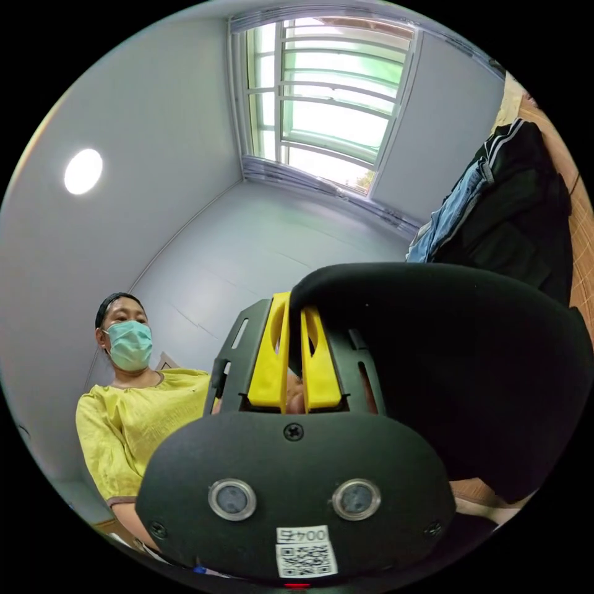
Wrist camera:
Q1. What distance is the point at 314,161 from the camera at? Roughly is fine.
A1. 2.6m.

Q2. What distance is the point at 296,250 from the camera at? Roughly is fine.
A2. 2.5m.

Q3. What distance is the point at 235,252 from the camera at? Roughly is fine.
A3. 2.5m.

